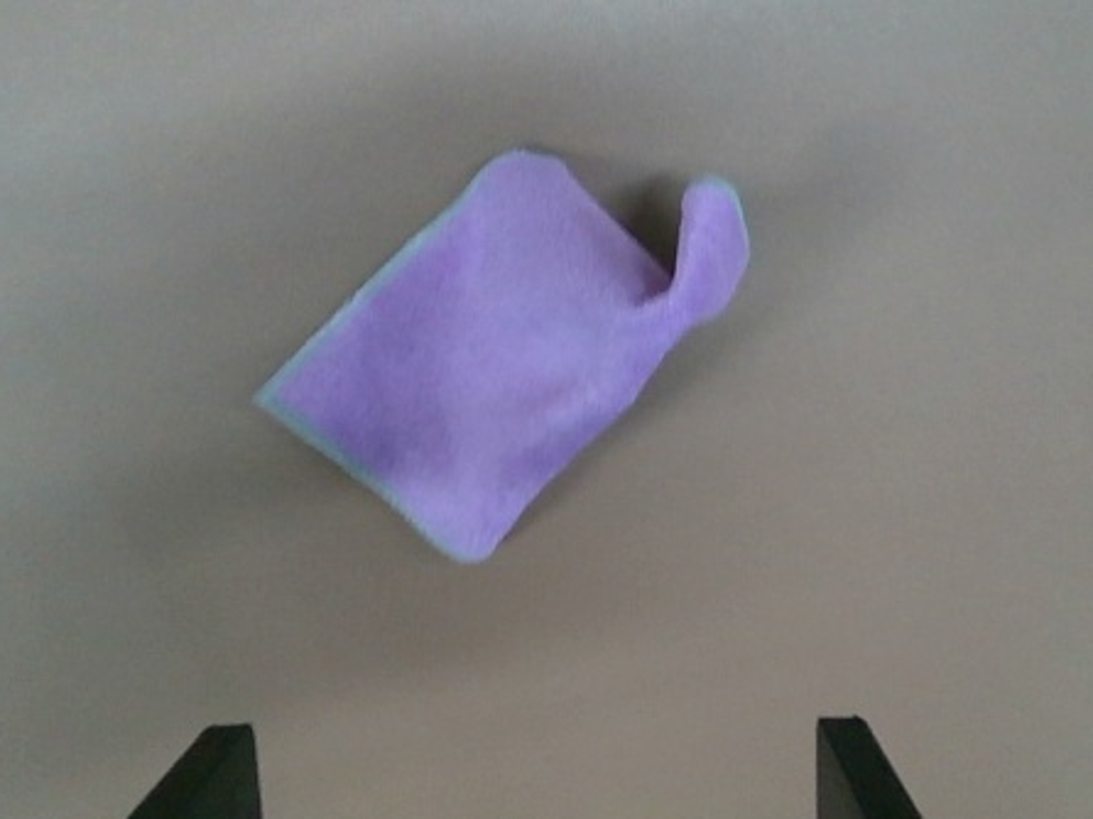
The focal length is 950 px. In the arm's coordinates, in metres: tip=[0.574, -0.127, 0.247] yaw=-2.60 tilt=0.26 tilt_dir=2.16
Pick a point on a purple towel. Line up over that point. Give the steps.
Purple towel: at (518, 324)
Where the gripper would land: (562, 342)
Gap right in the picture ≈ -0.018 m
Gap up in the picture ≈ 0.001 m
Picture right, in the arm's axes = (cos(yaw), sin(yaw)) = (cos(-2.60), sin(-2.60)) = (-0.857, -0.516)
Picture up, in the arm's axes = (-sin(yaw), cos(yaw)) = (0.516, -0.857)
Move = gap right * picture right + gap up * picture up = -0.018 * (-0.857, -0.516) + 0.001 * (0.516, -0.857) = (0.016, 0.008) m
Target = tip + move = (0.574, -0.127) + (0.016, 0.008) = (0.590, -0.119) m
Length of the move = sqrt(0.016^2 + 0.008^2) = 0.018 m
Already lined up (within 0.02 m)? 0.018 < 0.02, so yes
